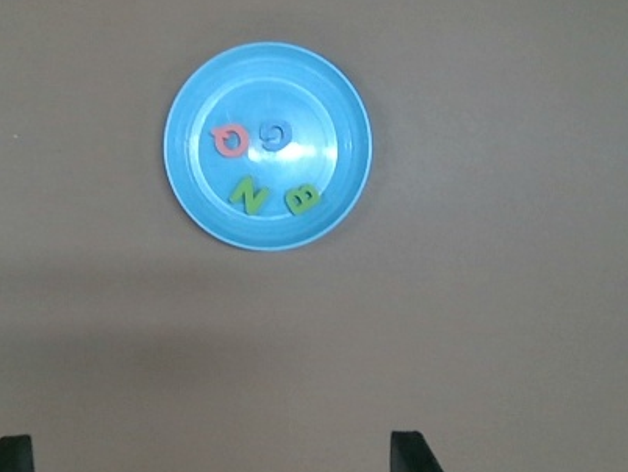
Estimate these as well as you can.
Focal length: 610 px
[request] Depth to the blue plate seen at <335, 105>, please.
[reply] 0.587 meters
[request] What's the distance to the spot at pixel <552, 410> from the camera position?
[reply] 0.634 meters
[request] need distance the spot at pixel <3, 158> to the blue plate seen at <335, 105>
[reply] 0.334 meters
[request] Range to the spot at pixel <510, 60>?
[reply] 0.613 meters
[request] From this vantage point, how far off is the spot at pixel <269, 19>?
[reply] 0.591 meters
